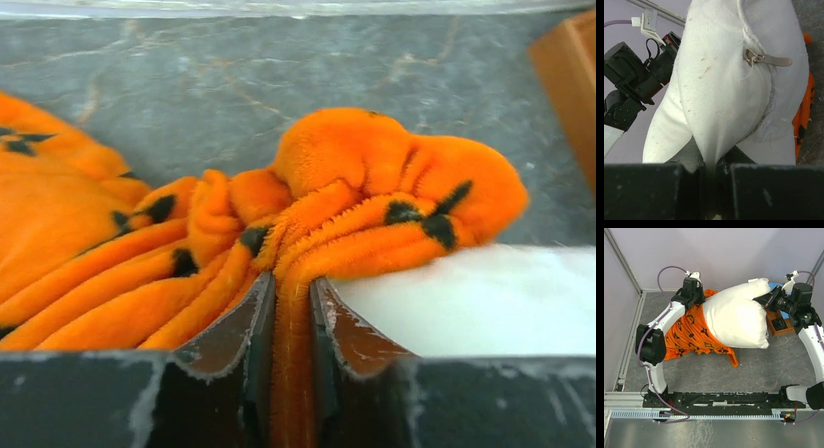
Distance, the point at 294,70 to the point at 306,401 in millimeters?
Roughly 289mm.

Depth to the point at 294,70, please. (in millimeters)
Roughly 339mm.

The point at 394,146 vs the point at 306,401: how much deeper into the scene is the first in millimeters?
Roughly 39mm.

